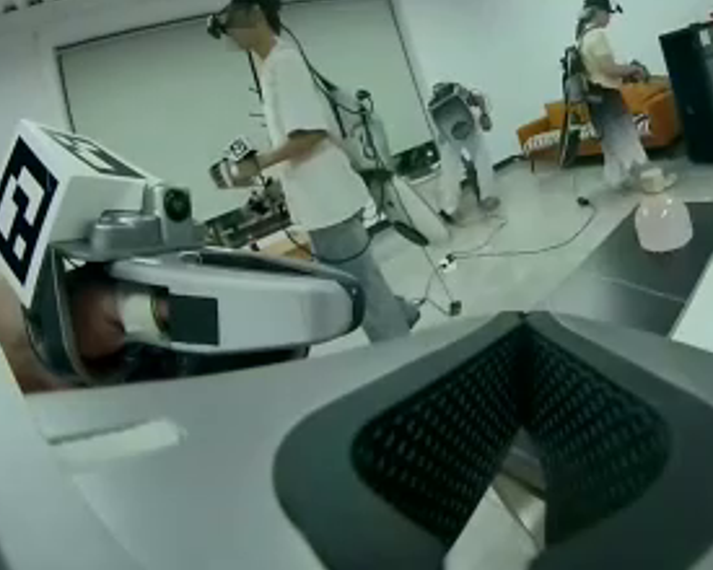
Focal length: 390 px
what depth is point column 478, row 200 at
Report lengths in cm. approximately 337cm
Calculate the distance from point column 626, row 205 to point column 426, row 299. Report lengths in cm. approximately 140cm
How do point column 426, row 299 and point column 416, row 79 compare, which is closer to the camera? point column 426, row 299
